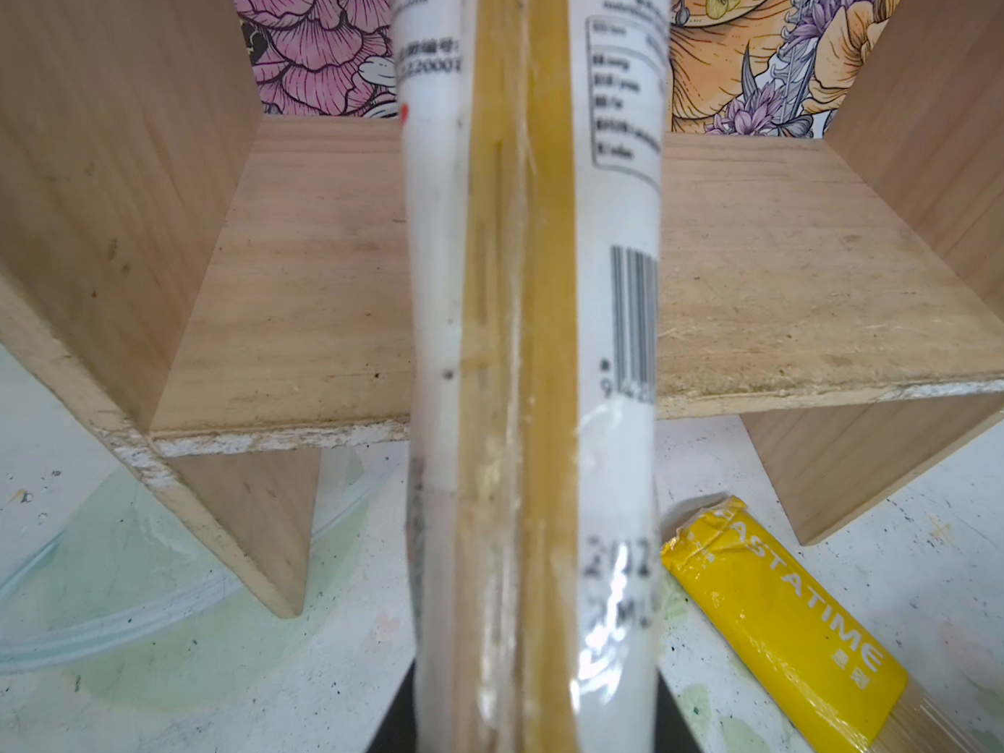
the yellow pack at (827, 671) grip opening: 73mm.
